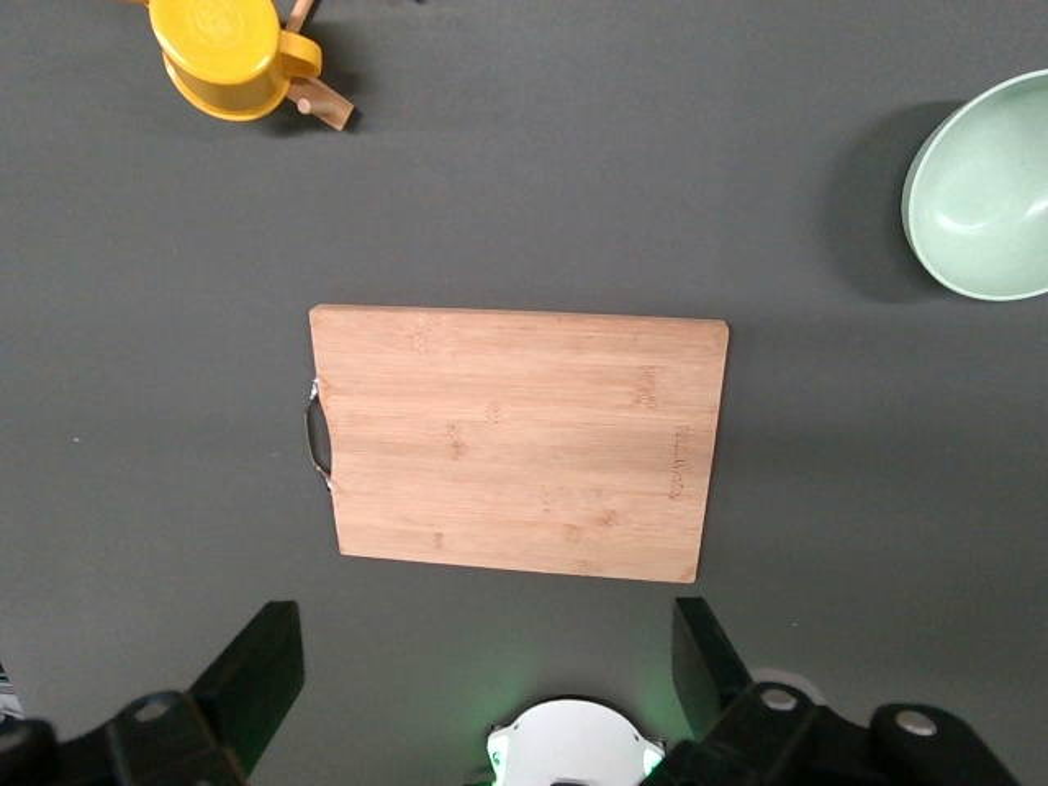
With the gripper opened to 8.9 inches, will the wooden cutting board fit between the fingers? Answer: nope
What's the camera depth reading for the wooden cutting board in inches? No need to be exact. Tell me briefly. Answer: The range from the camera to the wooden cutting board is 21 inches.
